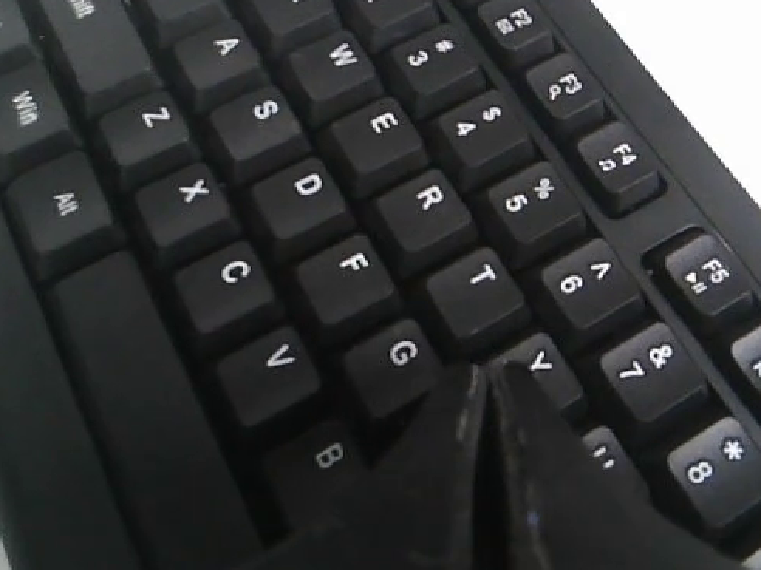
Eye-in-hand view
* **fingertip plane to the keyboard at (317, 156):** 4.7 cm.
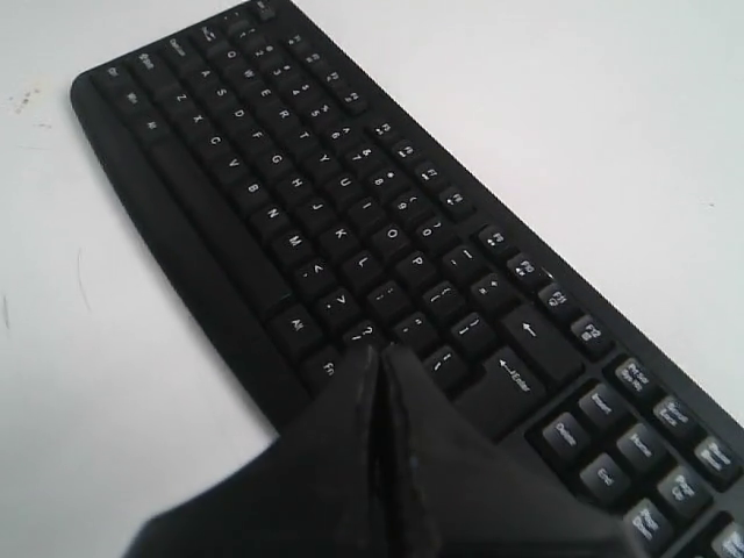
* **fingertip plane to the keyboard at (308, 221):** 15.3 cm.
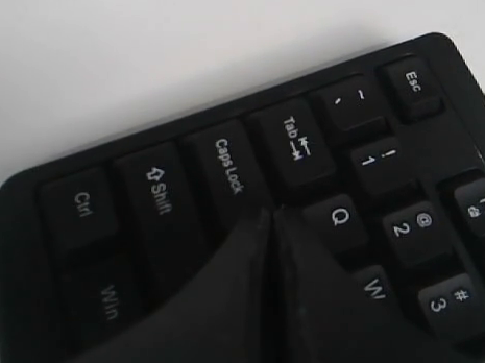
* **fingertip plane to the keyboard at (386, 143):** 2.7 cm.
